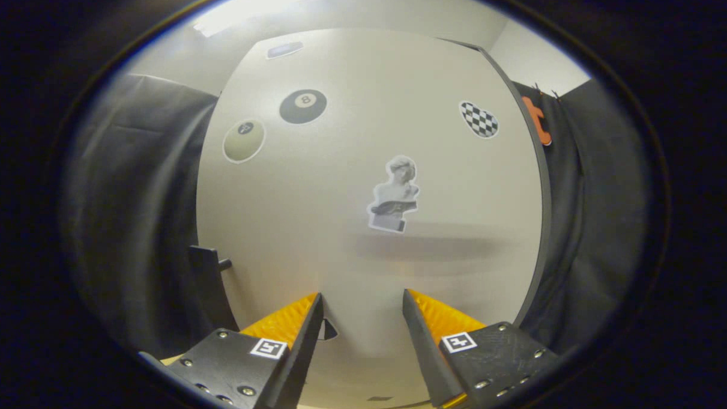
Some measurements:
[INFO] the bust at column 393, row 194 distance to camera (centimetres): 14
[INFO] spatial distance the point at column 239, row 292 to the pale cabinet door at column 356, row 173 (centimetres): 15
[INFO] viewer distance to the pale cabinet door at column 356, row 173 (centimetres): 14
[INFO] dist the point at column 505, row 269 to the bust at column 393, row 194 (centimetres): 14
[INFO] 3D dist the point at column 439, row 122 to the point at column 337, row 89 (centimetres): 9
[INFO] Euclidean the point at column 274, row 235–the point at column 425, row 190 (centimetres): 12
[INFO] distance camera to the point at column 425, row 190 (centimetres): 14
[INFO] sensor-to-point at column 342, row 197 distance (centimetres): 14
